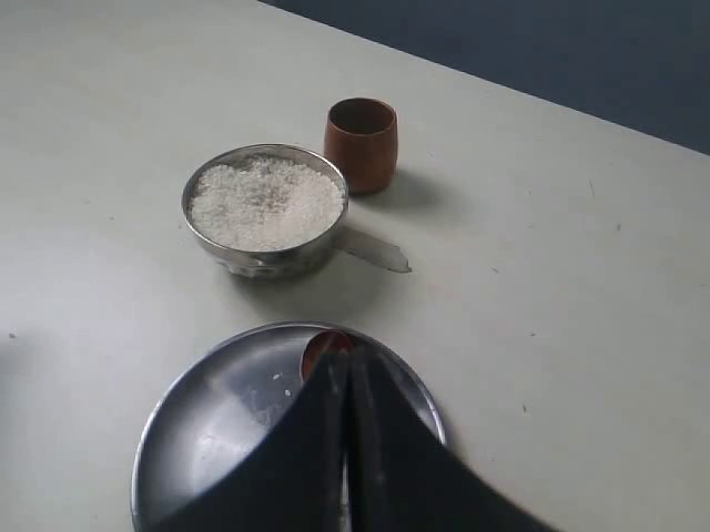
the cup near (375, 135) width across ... 7.1 cm
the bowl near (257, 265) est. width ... 13.3 cm
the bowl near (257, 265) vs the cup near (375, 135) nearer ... the bowl
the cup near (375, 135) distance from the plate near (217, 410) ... 26.9 cm
